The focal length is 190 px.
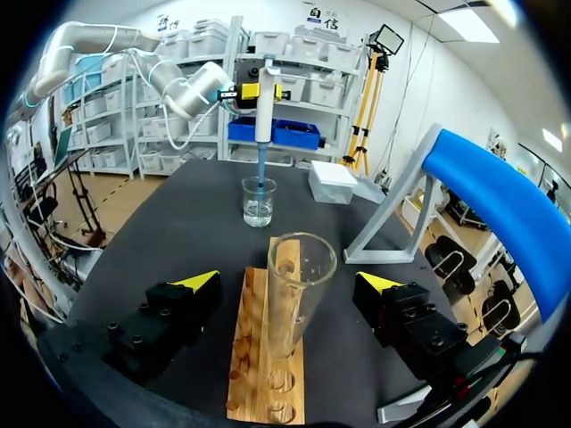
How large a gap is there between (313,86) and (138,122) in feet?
6.775

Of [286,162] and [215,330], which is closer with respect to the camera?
[215,330]

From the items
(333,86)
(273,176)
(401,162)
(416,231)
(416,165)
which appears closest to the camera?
(416,165)

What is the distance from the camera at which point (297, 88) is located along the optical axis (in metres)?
1.345

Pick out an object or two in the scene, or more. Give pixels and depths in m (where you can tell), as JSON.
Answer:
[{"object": "wooden rack", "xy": [254, 358], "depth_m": 0.159}, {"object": "test tube", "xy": [299, 295]}]

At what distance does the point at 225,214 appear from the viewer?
15.41 inches

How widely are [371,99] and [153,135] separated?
252.7 centimetres

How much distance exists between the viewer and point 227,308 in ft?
0.732

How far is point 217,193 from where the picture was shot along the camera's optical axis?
1.487ft

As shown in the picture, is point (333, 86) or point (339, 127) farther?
point (339, 127)

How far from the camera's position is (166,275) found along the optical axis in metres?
0.238

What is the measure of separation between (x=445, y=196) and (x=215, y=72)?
3119 mm

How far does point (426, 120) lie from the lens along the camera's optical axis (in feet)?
6.303

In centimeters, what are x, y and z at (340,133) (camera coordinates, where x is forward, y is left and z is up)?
(200.8, -59.0, 87.0)

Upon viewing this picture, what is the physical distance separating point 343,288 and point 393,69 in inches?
100.63

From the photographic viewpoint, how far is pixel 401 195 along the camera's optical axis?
0.793ft

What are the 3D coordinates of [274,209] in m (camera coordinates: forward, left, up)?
(0.432, 0.035, -0.004)

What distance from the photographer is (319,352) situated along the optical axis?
185 mm
